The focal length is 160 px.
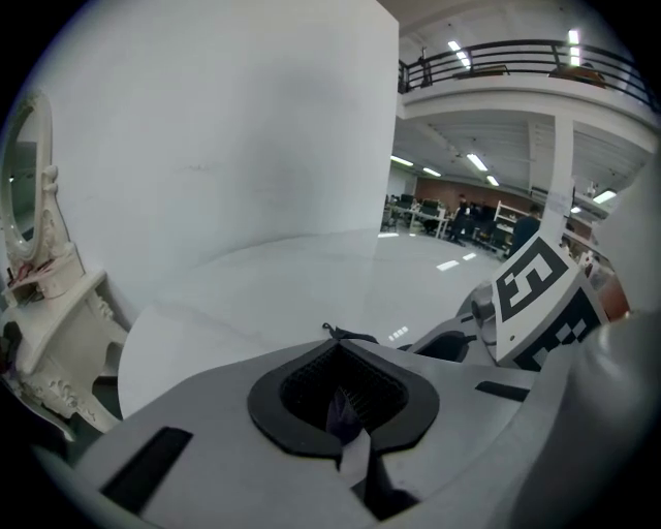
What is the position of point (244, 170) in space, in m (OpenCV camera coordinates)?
(-0.286, -0.283, 0.406)

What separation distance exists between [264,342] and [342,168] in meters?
0.62

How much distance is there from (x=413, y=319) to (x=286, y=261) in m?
0.33

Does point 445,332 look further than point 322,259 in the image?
No

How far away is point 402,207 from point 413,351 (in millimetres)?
4971

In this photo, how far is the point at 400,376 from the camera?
5.9cm

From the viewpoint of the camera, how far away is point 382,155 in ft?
2.02

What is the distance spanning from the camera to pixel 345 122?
0.48m

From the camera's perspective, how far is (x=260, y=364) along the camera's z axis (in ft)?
0.23

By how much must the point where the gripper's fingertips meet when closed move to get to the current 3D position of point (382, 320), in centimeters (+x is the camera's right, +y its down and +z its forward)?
(7.2, 4.8, 14.4)

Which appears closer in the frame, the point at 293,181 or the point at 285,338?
the point at 285,338

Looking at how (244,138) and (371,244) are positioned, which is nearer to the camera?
(244,138)

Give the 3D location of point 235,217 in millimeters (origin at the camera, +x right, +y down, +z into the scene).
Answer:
(-328, -146, 452)

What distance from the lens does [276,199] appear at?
49.8cm

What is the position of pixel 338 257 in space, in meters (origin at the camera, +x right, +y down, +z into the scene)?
(0.006, -0.012, 0.458)

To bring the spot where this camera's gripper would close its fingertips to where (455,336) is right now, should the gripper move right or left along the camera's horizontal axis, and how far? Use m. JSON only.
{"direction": "right", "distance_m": 0.119}

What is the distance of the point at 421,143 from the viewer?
319.0 centimetres

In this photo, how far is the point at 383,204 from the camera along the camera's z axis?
741mm

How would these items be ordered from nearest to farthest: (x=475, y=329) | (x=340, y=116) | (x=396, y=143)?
(x=475, y=329)
(x=340, y=116)
(x=396, y=143)

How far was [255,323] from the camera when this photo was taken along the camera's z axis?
0.22 meters

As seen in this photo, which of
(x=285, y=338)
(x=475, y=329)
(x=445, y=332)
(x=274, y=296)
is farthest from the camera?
(x=274, y=296)

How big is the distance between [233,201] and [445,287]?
26.27 inches

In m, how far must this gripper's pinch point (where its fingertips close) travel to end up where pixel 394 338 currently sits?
0.15

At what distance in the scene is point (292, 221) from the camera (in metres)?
0.56

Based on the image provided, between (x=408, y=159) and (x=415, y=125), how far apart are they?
1.58 meters

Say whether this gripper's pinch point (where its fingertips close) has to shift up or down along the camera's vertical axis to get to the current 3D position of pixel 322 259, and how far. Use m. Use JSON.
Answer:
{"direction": "up", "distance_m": 0.059}

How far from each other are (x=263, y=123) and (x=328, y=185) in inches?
12.32
